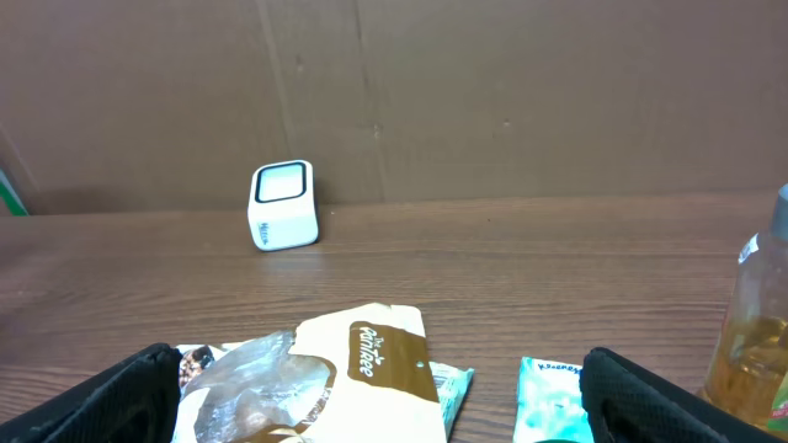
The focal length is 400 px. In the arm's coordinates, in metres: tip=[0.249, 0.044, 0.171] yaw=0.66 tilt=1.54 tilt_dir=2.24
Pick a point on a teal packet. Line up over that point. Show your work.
Teal packet: at (550, 412)
Going straight down, the gripper lands: below the picture
Offset right in the picture ≈ 0.081 m
Offset up in the picture ≈ 0.101 m
Picture right, in the arm's axes = (cos(yaw), sin(yaw)) = (cos(0.66), sin(0.66)) = (0.790, 0.613)
Picture up, in the arm's axes = (-sin(yaw), cos(yaw)) = (-0.613, 0.790)
Move = offset right × picture right + offset up × picture up = 0.081 × (0.790, 0.613) + 0.101 × (-0.613, 0.790) = (0.002, 0.129) m
Goal = tip + move = (0.249, 0.044) + (0.002, 0.129) = (0.251, 0.173) m
Distance to move = √(0.002² + 0.129²) = 0.129 m
Lined up to begin with (within 0.02 m)? 0.129 ≥ 0.02, so no
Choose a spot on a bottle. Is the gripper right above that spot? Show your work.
Bottle: at (745, 388)
Going straight down, the gripper lands: below the picture
Offset right in the picture ≈ 0.183 m
Offset up in the picture ≈ 0.089 m
Picture right, in the arm's axes = (cos(yaw), sin(yaw)) = (cos(0.66), sin(0.66)) = (0.790, 0.613)
Picture up, in the arm's axes = (-sin(yaw), cos(yaw)) = (-0.613, 0.790)
Move = offset right × picture right + offset up × picture up = 0.183 × (0.790, 0.613) + 0.089 × (-0.613, 0.790) = (0.090, 0.182) m
Goal = tip + move = (0.249, 0.044) + (0.090, 0.182) = (0.339, 0.226) m
Distance to move = √(0.090² + 0.182²) = 0.203 m
Lined up (within 0.02 m)? 0.203 ≥ 0.02, so no
